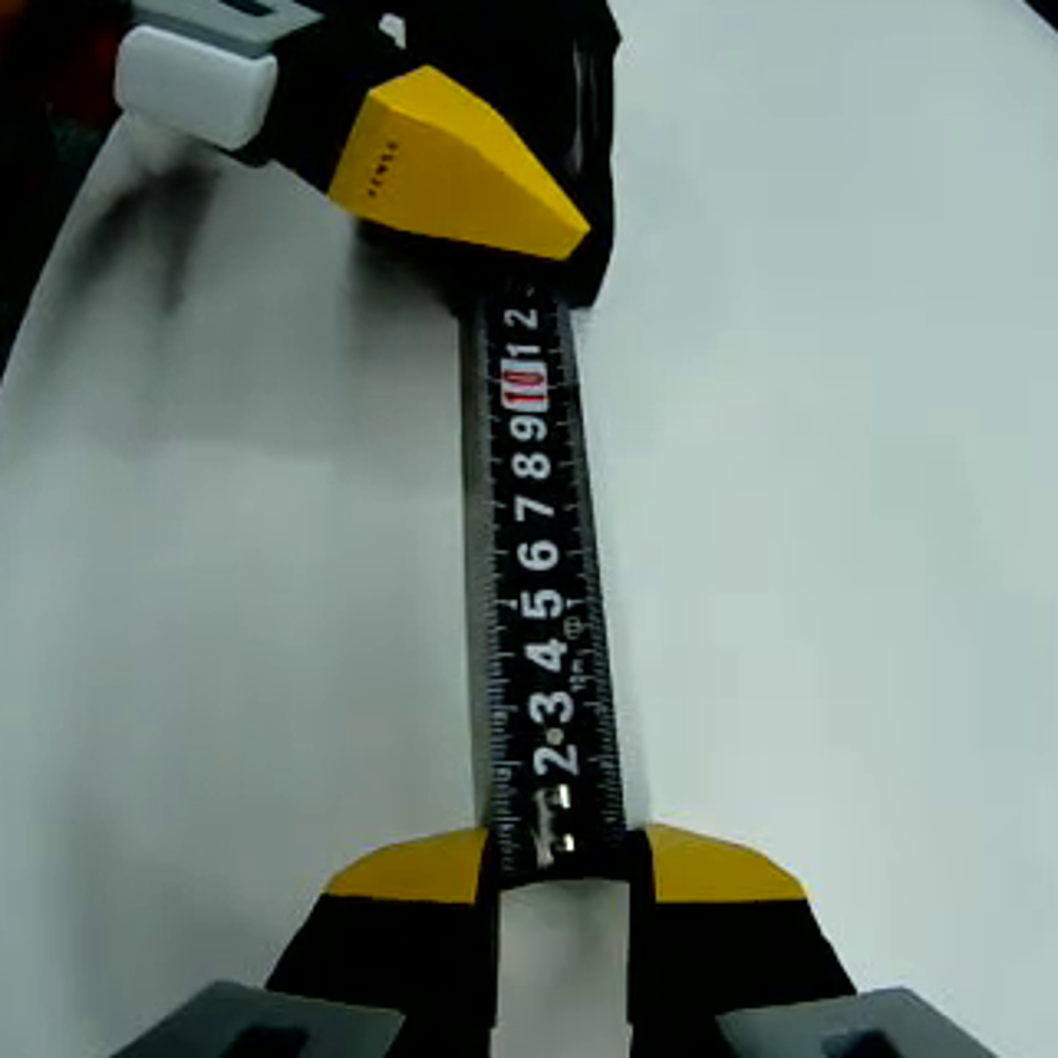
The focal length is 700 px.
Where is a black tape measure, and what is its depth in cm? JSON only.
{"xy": [552, 812], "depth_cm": 10.8}
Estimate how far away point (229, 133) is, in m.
0.108
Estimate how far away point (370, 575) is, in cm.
14.7
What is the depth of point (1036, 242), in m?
0.188
